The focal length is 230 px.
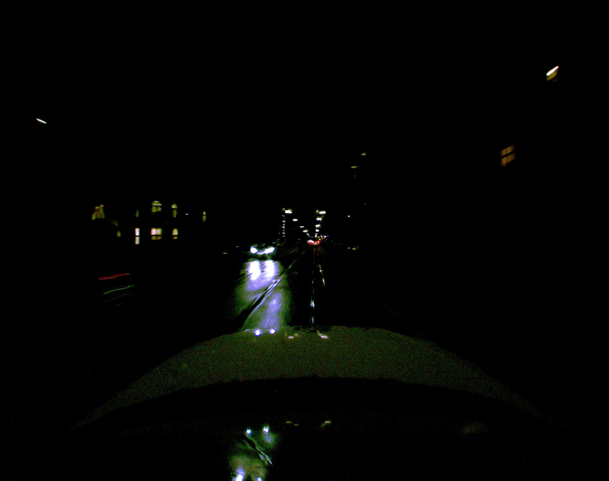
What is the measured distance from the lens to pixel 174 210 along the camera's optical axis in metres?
32.2

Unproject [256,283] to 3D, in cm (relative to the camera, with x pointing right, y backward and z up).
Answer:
(-187, -808, -154)

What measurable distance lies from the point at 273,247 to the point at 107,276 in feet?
55.3

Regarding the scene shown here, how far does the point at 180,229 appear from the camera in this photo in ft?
108

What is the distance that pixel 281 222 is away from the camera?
6061 centimetres

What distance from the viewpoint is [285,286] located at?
7.65 meters

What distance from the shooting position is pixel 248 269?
1228 centimetres

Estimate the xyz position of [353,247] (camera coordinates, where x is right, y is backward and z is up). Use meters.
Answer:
(5.76, -29.63, -1.07)

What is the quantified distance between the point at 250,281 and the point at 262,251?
1275 cm

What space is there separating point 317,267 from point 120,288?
8852 millimetres

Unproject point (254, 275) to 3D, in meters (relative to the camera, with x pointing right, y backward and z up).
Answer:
(-2.38, -9.93, -1.57)

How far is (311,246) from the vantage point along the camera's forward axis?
2348 inches

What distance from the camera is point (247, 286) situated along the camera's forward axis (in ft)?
24.4

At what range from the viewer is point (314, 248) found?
2345 inches

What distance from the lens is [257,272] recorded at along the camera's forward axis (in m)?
11.1
